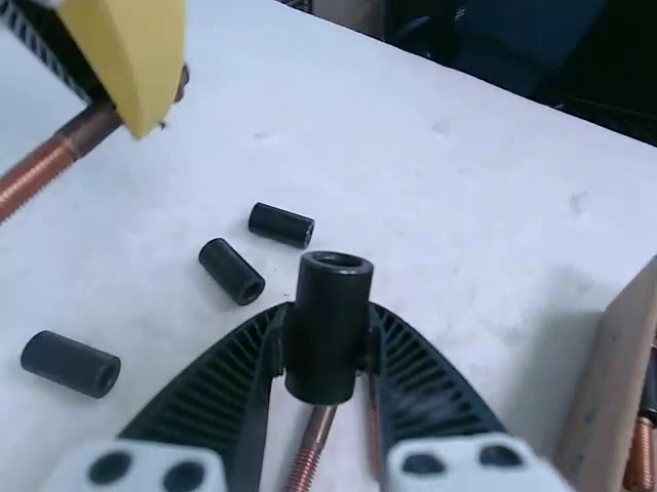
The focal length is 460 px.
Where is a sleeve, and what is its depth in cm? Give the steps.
Location: (331, 280)
Edges: (317, 404), (334, 252)
Size in the image = sqrt((334 - 317)^2 + (404 - 252)^2) = 153 px
Real size ≈ 4.2 cm
Depth = focal length * real size / size in the image = 460 * 4.2 / 153 = 12.6 cm
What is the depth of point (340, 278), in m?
0.12
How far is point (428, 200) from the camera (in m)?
0.30
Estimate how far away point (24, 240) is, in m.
0.23
